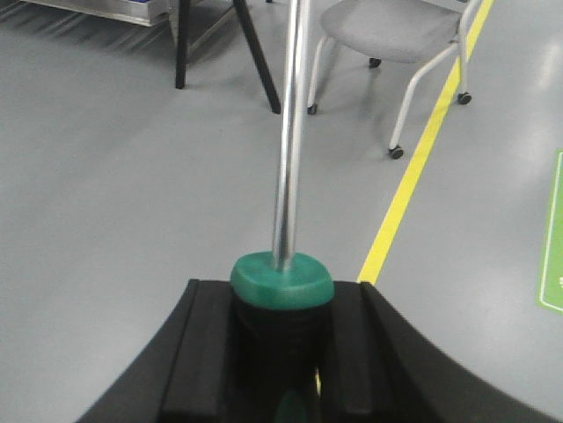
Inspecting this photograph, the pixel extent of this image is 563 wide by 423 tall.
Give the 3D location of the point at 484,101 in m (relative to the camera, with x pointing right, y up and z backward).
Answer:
(0.926, 0.432, -2.018)

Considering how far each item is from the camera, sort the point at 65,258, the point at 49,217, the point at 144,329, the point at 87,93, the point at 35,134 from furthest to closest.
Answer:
the point at 87,93, the point at 35,134, the point at 49,217, the point at 65,258, the point at 144,329

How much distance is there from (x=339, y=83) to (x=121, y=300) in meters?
1.419

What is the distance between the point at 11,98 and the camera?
7.203 ft

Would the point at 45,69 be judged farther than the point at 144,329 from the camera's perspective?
Yes

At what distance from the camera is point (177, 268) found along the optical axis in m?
1.475

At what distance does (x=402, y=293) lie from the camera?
1378mm

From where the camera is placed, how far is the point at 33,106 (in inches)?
84.49

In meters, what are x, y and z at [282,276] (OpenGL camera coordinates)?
(0.000, -0.018, -0.099)

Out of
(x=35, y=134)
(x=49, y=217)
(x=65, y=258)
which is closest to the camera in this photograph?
(x=65, y=258)

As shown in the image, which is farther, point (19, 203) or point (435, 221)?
point (19, 203)

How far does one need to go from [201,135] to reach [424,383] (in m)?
1.933

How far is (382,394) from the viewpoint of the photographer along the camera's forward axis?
0.081 meters

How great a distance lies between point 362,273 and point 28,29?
8.395 feet

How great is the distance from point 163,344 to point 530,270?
1.574 metres

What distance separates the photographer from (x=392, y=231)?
153.7 cm

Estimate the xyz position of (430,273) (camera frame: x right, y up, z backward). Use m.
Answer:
(0.481, -0.252, -1.421)

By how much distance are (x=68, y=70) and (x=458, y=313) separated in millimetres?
2217

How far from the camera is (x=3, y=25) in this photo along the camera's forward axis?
108.01 inches

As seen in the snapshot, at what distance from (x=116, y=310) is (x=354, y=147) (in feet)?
3.613

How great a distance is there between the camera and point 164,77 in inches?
89.53

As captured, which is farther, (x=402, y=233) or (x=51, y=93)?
(x=51, y=93)

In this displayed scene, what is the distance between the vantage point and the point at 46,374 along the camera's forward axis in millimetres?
1252
